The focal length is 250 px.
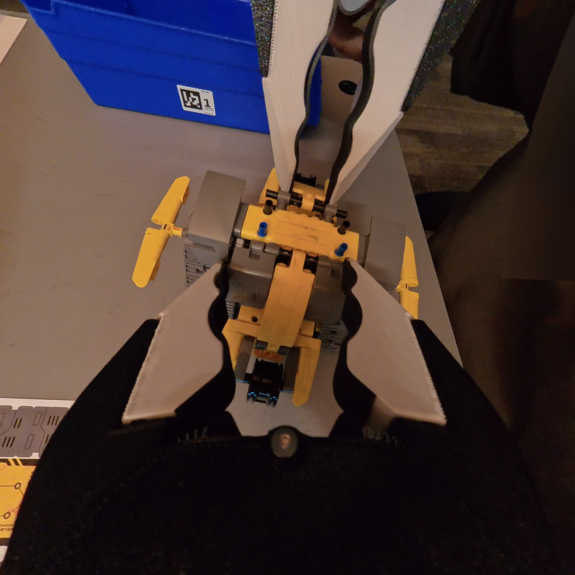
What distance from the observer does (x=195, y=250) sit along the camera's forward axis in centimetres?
14.8

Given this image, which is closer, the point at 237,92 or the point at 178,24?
the point at 237,92

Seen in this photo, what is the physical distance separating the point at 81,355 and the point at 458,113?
231.3 cm

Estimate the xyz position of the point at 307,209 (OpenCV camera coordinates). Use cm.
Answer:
(1.3, -5.2, 16.3)

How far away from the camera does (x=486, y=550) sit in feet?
0.13

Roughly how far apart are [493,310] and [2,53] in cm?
67.0

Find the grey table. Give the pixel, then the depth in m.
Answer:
(75, 216), 0.260 m

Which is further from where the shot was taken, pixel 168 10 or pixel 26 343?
pixel 168 10

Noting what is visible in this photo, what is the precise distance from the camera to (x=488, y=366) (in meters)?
0.25

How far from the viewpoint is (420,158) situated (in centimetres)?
144.4

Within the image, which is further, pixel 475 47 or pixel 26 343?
pixel 475 47

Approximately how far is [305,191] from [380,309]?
0.11 metres

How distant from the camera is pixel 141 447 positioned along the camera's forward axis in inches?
2.16

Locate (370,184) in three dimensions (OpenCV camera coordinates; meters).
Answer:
(0.113, -0.141, 0.335)

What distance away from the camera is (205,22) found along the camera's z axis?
0.37m

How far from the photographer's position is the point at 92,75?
0.912 ft

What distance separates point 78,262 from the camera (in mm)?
245

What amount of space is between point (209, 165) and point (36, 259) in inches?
8.07
